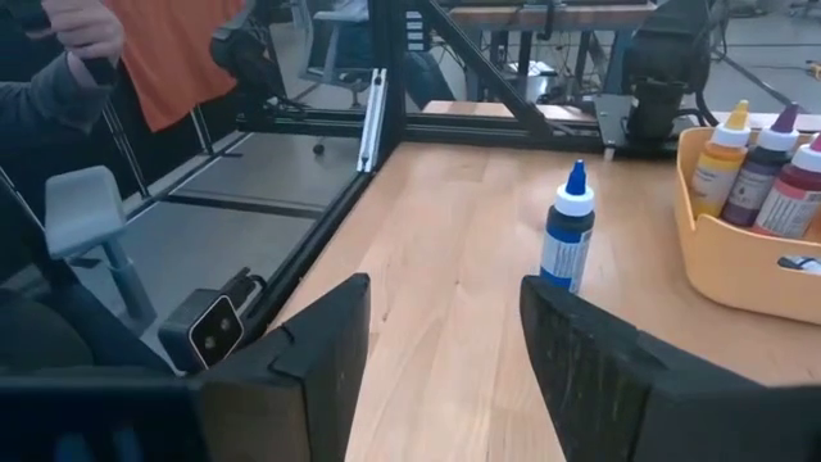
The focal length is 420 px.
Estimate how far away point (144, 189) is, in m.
2.203
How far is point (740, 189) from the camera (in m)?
0.385
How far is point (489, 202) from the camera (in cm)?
48.4
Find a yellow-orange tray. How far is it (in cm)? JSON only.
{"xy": [757, 275], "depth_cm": 30.6}
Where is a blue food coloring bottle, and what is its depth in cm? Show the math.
Position in the image: (567, 244)
Edges: (547, 220), (592, 229)
Apparent size = √((592 - 547)² + (229 - 220)²) = 46 px
Physical size ≈ 3.4 cm
Depth = focal length × physical size / apparent size = 420 × 3.4 / 46 = 31.0 cm
